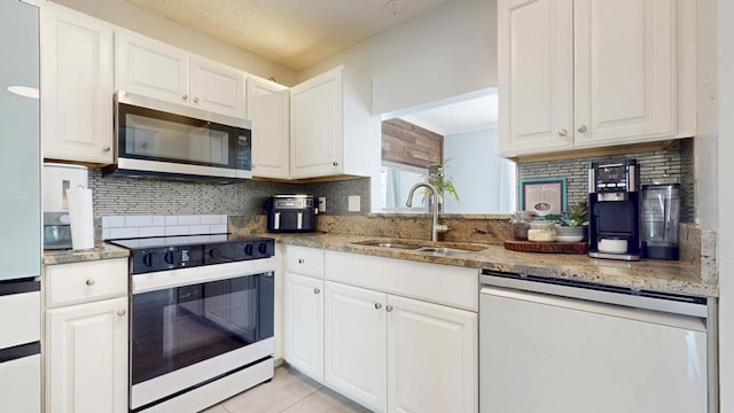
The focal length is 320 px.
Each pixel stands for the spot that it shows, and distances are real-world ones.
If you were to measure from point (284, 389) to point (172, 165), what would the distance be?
148cm

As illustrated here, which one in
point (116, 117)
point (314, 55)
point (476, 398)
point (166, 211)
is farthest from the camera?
point (314, 55)

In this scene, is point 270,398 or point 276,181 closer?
point 270,398

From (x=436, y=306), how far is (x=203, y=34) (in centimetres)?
248

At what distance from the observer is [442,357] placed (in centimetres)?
134

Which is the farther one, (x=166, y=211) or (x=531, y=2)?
(x=166, y=211)

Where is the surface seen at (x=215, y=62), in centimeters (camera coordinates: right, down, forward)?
(-100, -95, 212)

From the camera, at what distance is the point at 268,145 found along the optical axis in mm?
2420

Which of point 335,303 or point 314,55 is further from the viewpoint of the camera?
point 314,55

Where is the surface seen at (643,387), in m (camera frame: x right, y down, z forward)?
(0.79, 0.51, 0.92)

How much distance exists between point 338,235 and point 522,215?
1.33 m

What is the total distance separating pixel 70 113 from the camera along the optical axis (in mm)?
1597

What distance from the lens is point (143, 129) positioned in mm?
1767

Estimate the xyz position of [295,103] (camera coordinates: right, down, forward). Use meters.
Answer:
(-0.56, -0.81, 2.53)

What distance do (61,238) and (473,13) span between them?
2.50m

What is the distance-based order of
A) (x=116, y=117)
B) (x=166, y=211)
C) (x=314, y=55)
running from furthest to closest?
(x=314, y=55)
(x=166, y=211)
(x=116, y=117)

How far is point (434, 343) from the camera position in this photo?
4.50 ft

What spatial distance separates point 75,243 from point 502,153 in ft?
6.67

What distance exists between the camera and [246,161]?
7.13 feet

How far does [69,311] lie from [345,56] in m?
2.35

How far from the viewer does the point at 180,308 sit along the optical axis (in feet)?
5.49

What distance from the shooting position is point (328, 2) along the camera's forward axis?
203 cm

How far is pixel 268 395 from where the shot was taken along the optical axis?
6.17 ft
